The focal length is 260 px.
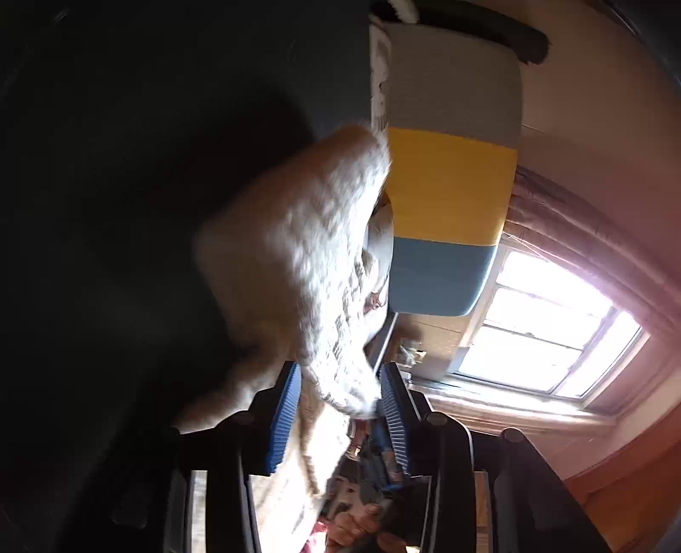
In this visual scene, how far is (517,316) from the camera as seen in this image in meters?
1.26

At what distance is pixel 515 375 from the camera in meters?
1.49

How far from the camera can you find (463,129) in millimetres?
573

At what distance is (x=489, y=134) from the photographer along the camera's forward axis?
56.1 centimetres

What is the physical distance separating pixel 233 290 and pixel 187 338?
0.03 m

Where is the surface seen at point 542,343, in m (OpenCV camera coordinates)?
(1.267, 0.281, 1.265)

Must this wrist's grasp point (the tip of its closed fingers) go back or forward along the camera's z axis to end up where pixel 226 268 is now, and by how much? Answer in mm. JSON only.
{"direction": "back", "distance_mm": 27}

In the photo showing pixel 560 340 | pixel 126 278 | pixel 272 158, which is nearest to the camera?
pixel 126 278

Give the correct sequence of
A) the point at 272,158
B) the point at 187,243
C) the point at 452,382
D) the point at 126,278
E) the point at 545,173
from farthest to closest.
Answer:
the point at 452,382 → the point at 545,173 → the point at 272,158 → the point at 187,243 → the point at 126,278

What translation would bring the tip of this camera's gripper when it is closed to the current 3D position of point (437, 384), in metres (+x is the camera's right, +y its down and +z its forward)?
(0.690, 0.574, 1.564)

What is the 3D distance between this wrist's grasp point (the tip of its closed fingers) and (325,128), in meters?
0.17

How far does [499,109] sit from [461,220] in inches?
15.56

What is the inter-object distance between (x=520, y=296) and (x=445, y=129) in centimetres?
102.1

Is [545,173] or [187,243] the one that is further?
[545,173]

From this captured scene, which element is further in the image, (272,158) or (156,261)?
(272,158)

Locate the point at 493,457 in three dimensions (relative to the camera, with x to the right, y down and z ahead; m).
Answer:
(0.051, 0.052, 0.064)

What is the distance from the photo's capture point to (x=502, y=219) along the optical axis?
73.7cm

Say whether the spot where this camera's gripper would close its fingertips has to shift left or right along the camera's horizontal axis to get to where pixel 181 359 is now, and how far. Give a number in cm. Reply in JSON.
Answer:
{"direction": "left", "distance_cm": 7.0}

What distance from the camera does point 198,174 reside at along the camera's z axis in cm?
8.5

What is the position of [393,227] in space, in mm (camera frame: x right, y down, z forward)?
(169, -223, 799)

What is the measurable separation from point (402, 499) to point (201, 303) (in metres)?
0.27

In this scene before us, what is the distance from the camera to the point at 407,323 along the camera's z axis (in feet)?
4.88

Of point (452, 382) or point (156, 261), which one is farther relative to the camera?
point (452, 382)

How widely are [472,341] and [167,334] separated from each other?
5.424 ft

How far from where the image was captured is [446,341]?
1487mm

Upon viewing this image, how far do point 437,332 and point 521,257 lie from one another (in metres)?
0.65

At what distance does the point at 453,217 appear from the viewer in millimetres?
765
